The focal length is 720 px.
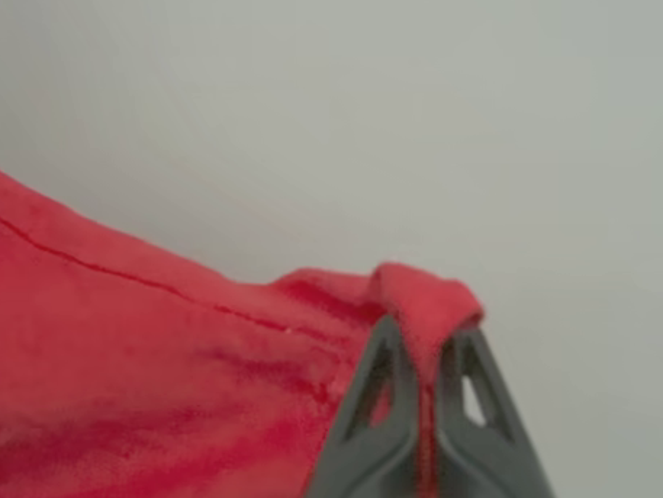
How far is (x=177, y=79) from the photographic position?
41.2 cm

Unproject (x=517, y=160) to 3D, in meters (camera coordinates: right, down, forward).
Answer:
(0.104, -0.050, 0.396)

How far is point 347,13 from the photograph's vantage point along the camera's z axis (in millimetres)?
407

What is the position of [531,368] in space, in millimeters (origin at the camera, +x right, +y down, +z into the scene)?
(115, 68, 398)

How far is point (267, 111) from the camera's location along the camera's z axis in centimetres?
40.9

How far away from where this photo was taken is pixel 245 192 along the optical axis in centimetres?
40.5

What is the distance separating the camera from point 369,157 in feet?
1.344

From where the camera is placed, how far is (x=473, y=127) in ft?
1.307

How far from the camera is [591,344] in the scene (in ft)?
1.290

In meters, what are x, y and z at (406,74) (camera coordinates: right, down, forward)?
(0.042, -0.098, 0.403)

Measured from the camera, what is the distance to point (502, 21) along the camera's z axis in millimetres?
390

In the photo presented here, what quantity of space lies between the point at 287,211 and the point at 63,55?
149mm

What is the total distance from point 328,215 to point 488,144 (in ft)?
0.322

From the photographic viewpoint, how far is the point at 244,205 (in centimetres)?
40.7

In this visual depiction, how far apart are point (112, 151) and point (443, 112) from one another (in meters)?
0.186
